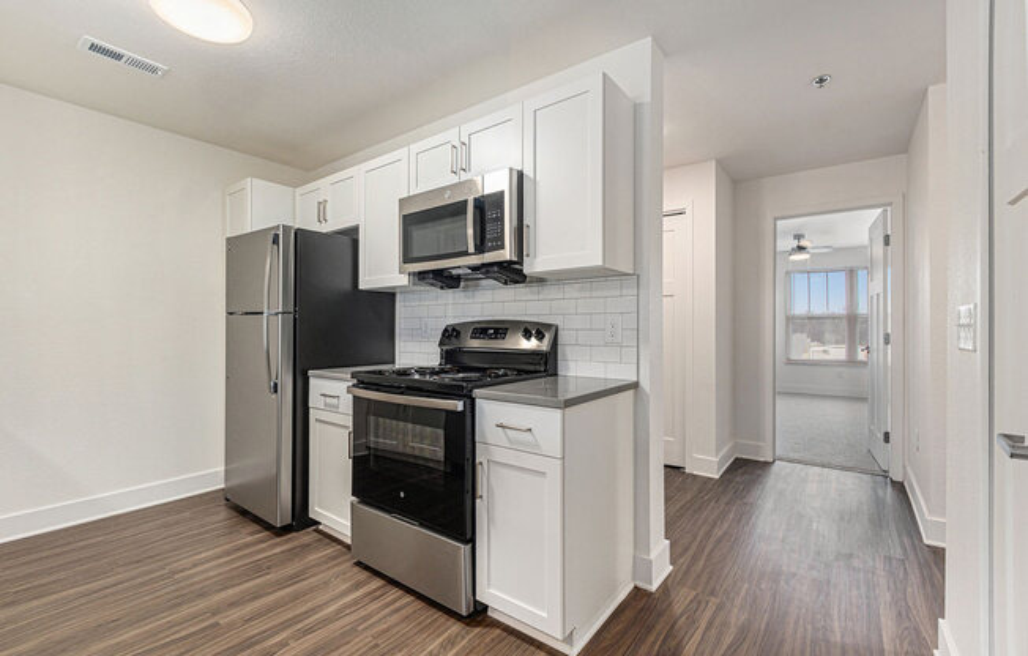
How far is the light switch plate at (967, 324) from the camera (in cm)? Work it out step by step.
Endpoints: (966, 303), (966, 351)
Real size ≈ 13.9 cm
Size in pixels = 351 - 303 = 48 px
Focal length ≈ 470 px
Distance from the camera = focal length × real size / size in pixels = 470 × 13.9 / 48 = 136.1 cm
